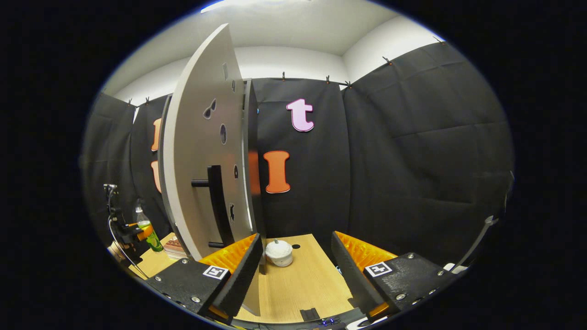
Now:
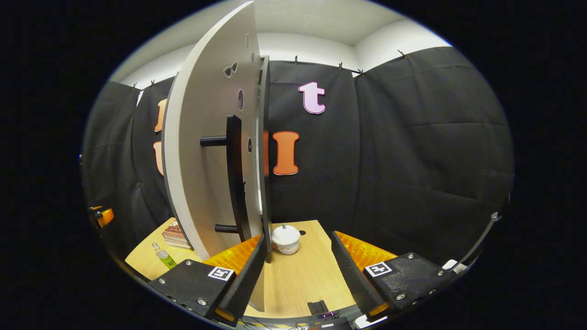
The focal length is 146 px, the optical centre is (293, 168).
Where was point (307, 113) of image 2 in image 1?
[296, 131]
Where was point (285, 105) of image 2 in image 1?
[274, 124]
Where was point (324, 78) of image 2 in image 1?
[312, 93]
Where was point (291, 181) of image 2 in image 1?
[283, 198]
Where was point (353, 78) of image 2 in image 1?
[340, 91]
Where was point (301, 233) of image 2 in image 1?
[295, 246]
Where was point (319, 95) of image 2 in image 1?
[307, 112]
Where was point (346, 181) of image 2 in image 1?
[338, 195]
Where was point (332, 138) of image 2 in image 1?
[321, 154]
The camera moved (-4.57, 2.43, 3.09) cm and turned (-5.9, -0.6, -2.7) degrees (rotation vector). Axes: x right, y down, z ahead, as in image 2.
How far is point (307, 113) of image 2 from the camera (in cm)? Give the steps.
Same point in image 1: (296, 131)
Lens distortion: too large to triangulate
Depth by eye ≈ 87.3 cm
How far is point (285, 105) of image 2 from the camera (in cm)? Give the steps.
Same point in image 1: (274, 124)
Lens distortion: too large to triangulate
Depth by eye ≈ 84.1 cm
